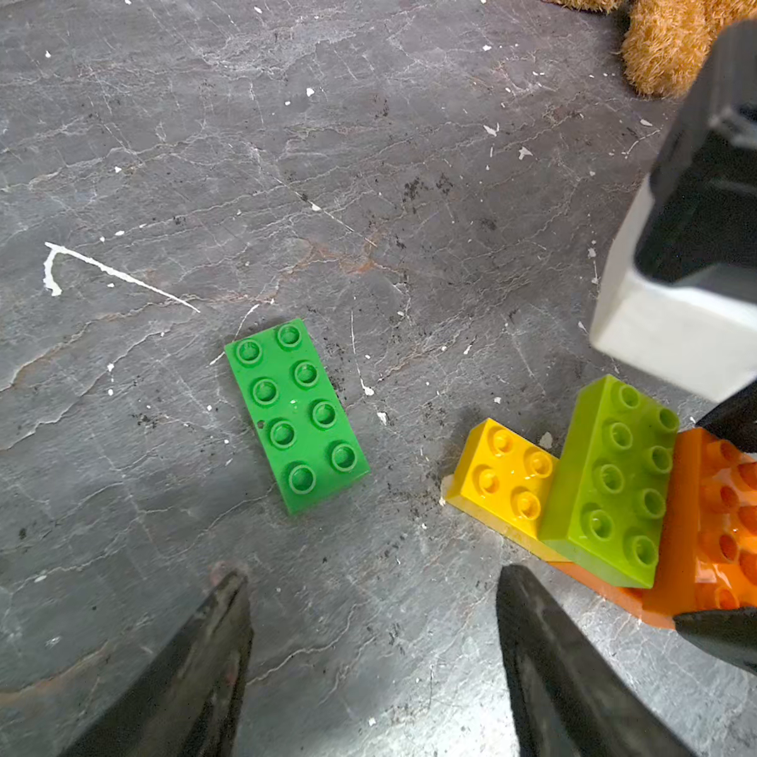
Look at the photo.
Q: How far are you from the yellow brick at (499, 487)? Measure from the fingertips. Measure in mm. Number only.
A: 76
Q: How far are you from the green lego brick at (301, 424)? Measure from the fingertips. Measure in mm. Number only.
A: 72
